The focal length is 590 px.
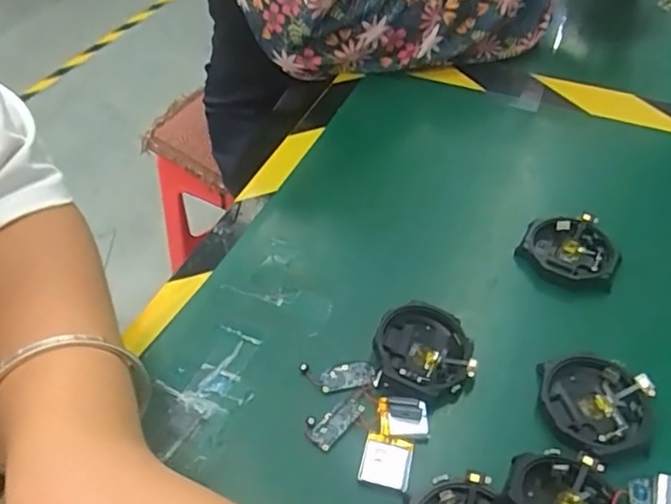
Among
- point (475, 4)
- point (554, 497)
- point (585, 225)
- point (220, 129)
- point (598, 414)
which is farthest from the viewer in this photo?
point (220, 129)

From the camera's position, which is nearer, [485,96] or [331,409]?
[331,409]

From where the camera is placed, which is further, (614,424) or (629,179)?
(629,179)

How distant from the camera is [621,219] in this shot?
0.440m

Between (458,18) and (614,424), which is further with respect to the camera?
(458,18)

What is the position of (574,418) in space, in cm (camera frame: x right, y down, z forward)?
(11.3, 7.8, 27.9)

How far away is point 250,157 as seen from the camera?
2.335 feet

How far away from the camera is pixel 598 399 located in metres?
0.284

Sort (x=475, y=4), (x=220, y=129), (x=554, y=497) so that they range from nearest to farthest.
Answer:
(x=554, y=497), (x=475, y=4), (x=220, y=129)

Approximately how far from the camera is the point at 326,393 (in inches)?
11.43

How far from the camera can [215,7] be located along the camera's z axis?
2.101 feet

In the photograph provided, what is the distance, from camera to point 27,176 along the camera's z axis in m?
0.285

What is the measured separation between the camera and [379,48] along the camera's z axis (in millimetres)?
472

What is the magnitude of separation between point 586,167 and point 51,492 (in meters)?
0.398

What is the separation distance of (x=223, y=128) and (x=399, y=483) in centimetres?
57.3

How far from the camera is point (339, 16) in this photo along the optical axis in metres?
0.447

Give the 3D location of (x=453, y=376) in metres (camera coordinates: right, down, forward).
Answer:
(0.058, 0.061, 0.290)

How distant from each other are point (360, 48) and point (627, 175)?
0.729 ft

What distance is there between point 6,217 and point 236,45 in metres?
0.433

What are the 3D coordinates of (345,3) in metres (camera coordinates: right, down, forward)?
(0.007, -0.186, 0.443)

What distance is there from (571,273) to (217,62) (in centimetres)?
50.9

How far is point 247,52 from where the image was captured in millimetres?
643

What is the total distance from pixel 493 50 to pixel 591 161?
0.425 ft
